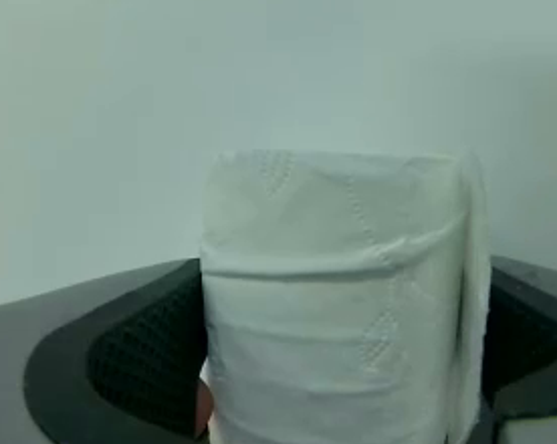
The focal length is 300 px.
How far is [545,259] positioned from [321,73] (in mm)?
161

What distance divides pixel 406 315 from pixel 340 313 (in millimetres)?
21

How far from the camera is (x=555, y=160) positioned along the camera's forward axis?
4.87 inches

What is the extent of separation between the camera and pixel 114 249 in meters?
0.189

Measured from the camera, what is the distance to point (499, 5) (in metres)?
0.130

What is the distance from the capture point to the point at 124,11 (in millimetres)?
208

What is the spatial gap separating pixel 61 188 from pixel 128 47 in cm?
11.6

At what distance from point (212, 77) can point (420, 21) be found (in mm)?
139

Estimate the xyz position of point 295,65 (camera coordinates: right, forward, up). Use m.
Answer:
(0.008, 0.165, 0.092)

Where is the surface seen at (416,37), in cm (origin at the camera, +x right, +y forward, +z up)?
(8.2, 14.6, 10.7)

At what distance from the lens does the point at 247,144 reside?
16.9cm

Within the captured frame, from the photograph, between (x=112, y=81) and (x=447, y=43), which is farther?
(x=112, y=81)

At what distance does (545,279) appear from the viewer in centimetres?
7.8

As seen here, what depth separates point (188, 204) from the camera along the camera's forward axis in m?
0.177

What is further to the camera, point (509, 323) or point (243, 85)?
point (243, 85)

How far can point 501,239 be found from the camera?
0.436 ft

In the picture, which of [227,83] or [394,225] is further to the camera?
[227,83]

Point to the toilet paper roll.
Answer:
[336,338]
